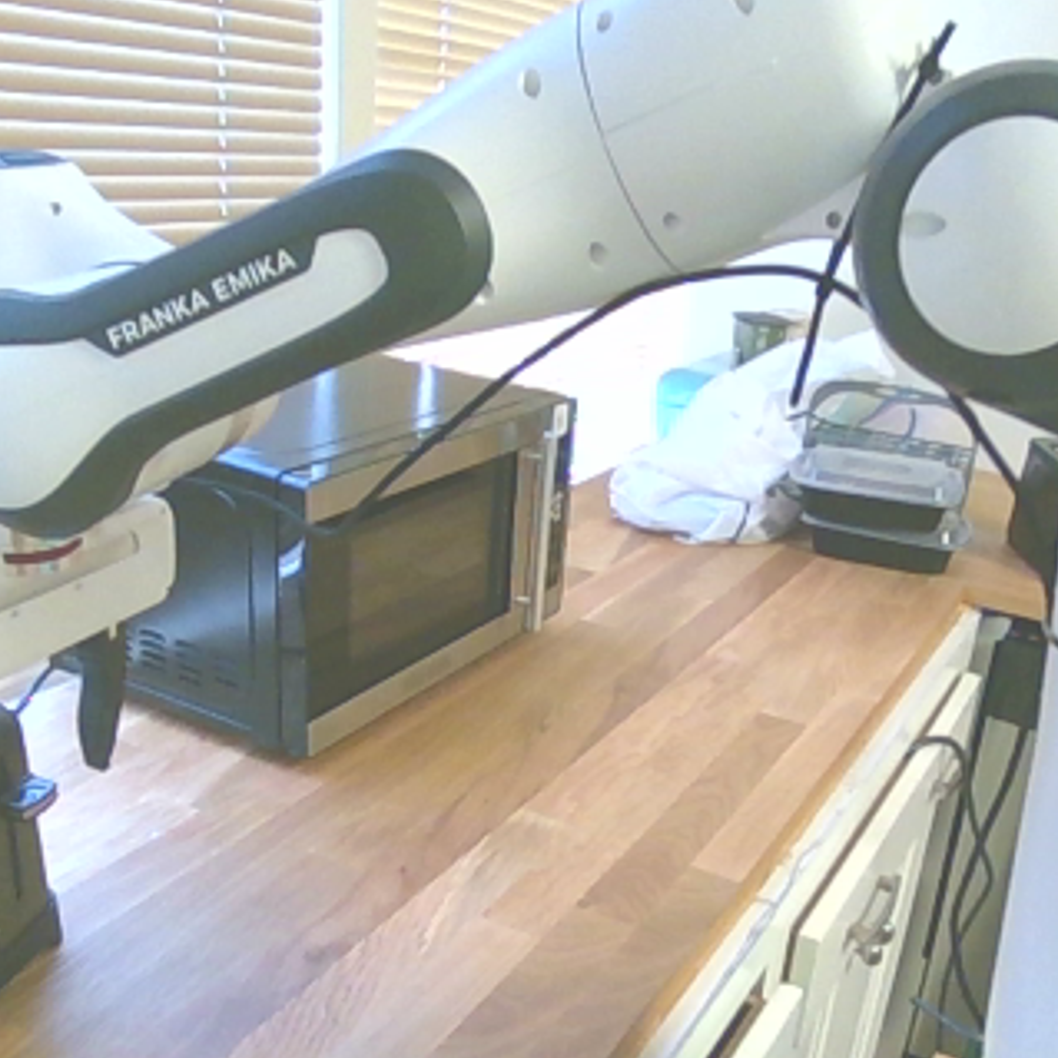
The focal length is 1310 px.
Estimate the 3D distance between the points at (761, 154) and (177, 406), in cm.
23.6
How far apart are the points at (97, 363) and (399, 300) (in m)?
0.122
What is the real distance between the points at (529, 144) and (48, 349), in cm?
19.8
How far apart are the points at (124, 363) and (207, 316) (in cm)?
3.9
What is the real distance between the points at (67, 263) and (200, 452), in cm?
10.4
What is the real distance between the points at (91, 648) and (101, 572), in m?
0.055
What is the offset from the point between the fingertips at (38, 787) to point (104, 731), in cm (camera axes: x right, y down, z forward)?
3.1, -3.3, 2.0
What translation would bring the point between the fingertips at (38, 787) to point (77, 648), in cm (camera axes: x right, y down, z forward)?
2.5, -8.2, -0.4
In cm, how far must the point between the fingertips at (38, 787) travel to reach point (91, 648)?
8.9
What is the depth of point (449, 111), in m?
0.474
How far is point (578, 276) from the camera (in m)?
0.498
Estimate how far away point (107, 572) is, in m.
0.735
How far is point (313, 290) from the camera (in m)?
0.477
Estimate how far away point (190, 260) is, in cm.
48.0
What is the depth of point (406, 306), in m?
0.477
